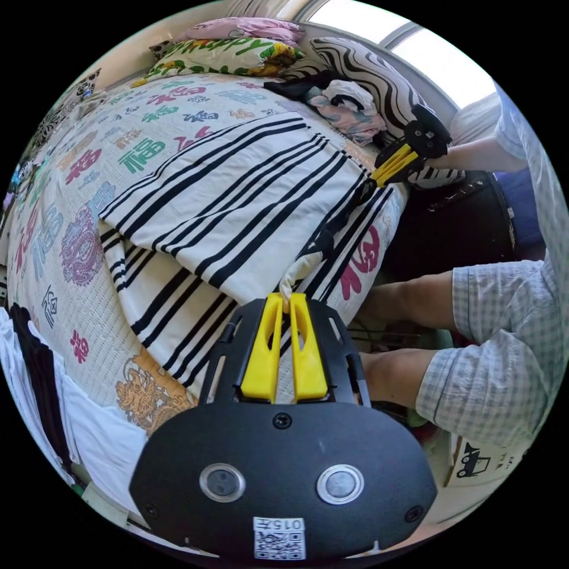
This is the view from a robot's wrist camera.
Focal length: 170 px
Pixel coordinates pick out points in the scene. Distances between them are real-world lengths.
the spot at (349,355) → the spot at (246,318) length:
6.1 cm
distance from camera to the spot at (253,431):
4.1 cm
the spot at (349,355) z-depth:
7.4 cm
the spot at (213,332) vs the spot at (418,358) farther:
The spot at (418,358)
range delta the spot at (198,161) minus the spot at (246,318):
10.5 cm
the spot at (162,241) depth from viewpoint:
16.9 cm
